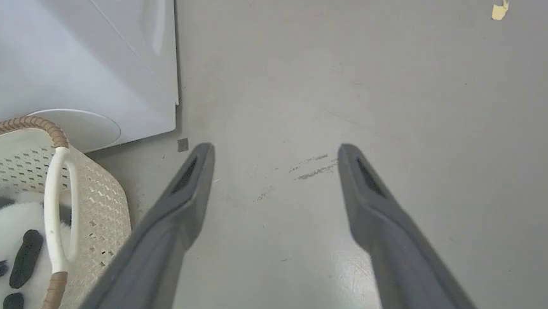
### how far the surface at <206, 84> from the floor at <433, 67>
(in cm)
33.5

### Which of these two is further from the camera: the surface at <535, 75>, the surface at <53, 96>?
surface at <535, 75>

### Tell me how far into the scene the floor at <433, 67> sits, measured from the camera. (in cm)
43.3

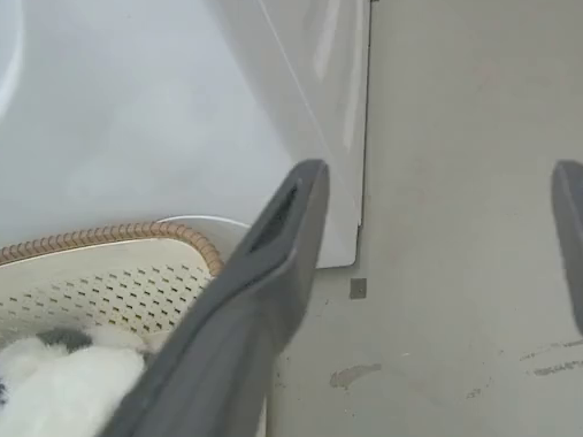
### how far the surface at <343, 90> from the basket at <37, 247>
(in cm)
28.6

### Which of these two is further from the camera: the surface at <357, 66>, the basket at <37, 247>?
surface at <357, 66>

### Tell me how far into the scene the surface at <211, 229> sits, measured from the camera. (in cm)
48.3

